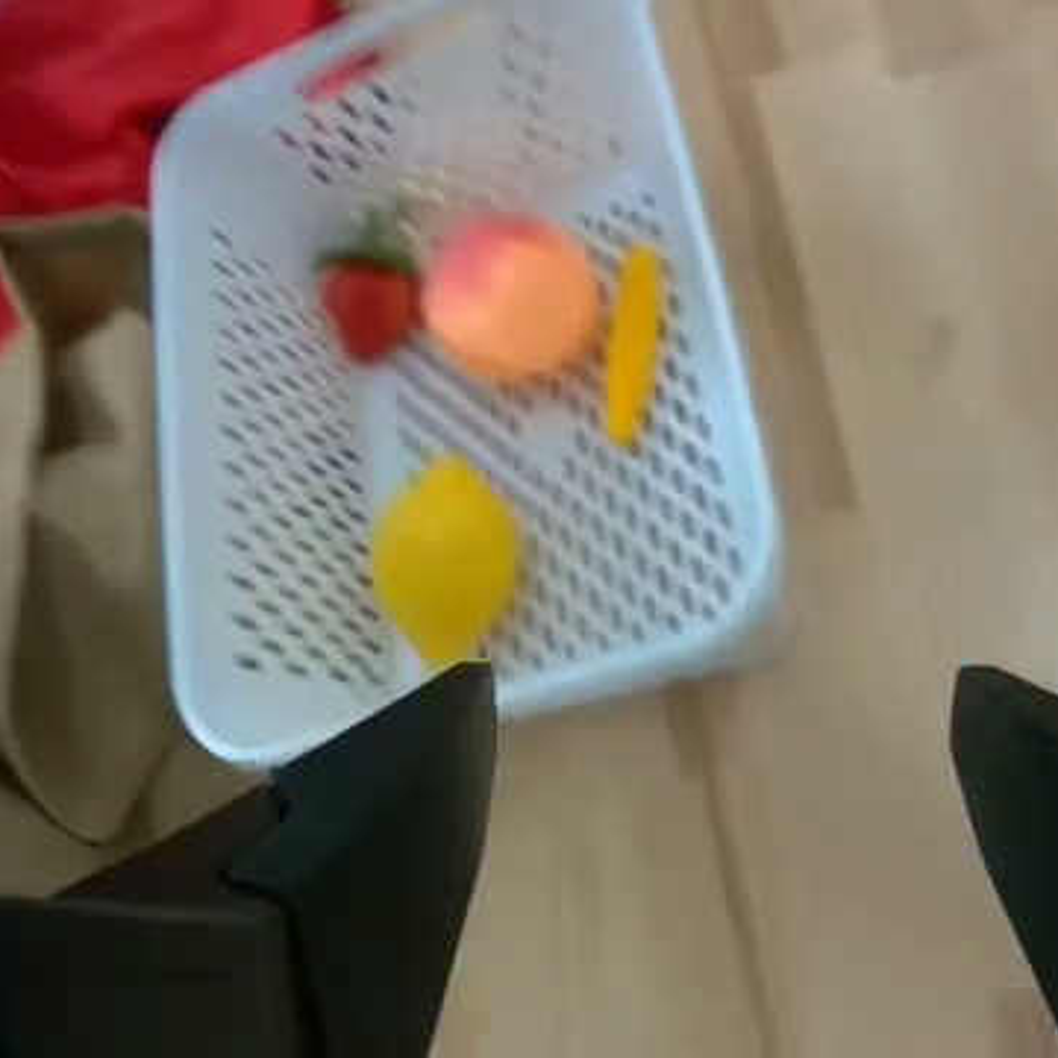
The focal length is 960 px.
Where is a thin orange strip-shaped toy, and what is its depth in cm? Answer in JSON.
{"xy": [630, 348], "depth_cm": 29.5}
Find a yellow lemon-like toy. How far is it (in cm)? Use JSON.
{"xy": [445, 559], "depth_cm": 27.1}
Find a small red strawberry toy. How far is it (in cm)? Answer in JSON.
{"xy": [365, 304], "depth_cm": 31.9}
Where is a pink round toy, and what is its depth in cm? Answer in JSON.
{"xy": [509, 301], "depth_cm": 27.8}
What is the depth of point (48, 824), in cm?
26.9
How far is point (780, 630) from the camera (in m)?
0.277
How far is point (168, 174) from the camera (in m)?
0.267
